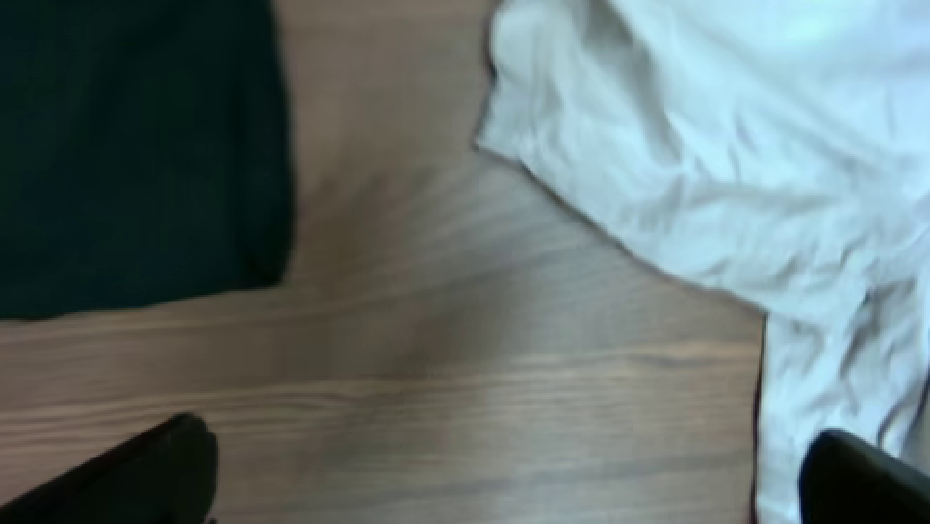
Is the beige cloth at column 811, row 60 most distant from the left or right edge of the photo?
left
The beige cloth at column 811, row 60 never gets reached by a sideways scan starting at the image centre if the scan goes which way, left or right?
left
To slide the black garment at column 93, row 178 away from the centre of the photo, which side of it should you push on, right or left?
right
